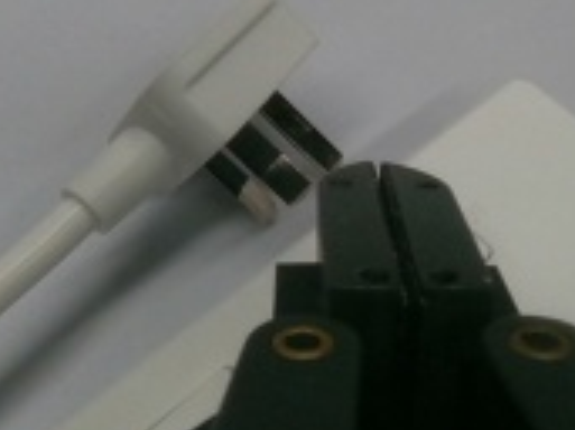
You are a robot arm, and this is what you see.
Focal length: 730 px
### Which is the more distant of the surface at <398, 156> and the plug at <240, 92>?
surface at <398, 156>

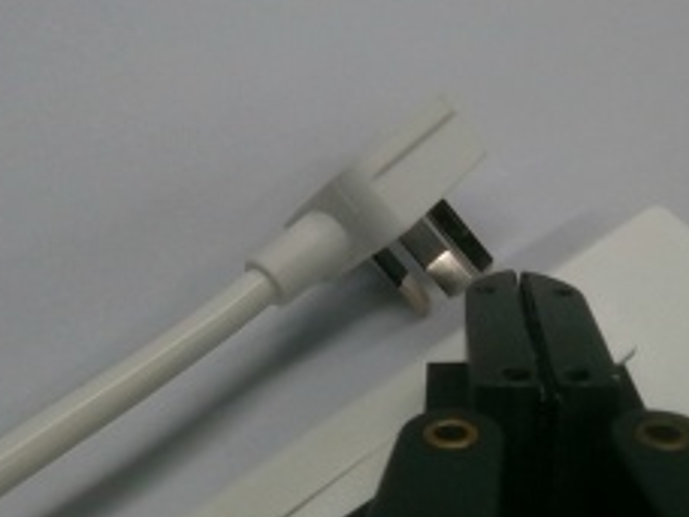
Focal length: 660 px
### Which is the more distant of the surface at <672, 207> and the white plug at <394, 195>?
surface at <672, 207>

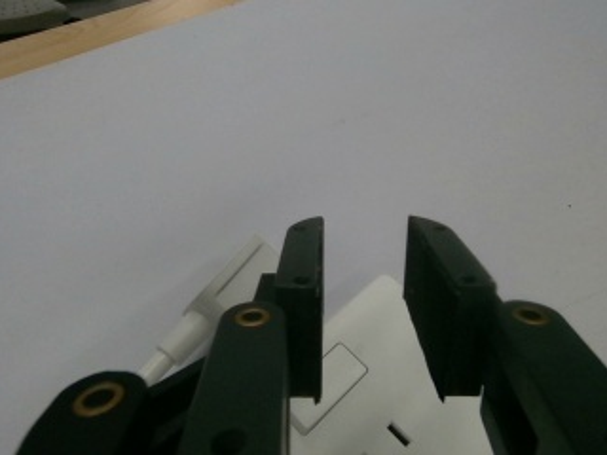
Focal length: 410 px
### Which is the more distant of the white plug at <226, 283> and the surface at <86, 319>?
surface at <86, 319>

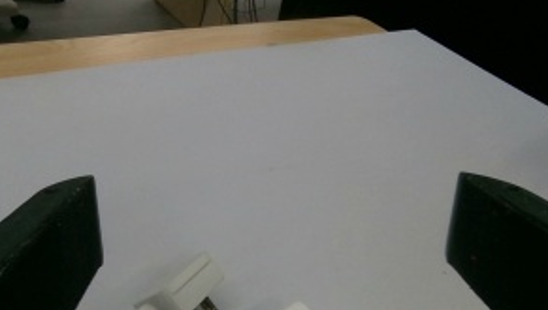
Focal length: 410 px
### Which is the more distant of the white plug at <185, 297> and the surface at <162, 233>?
surface at <162, 233>

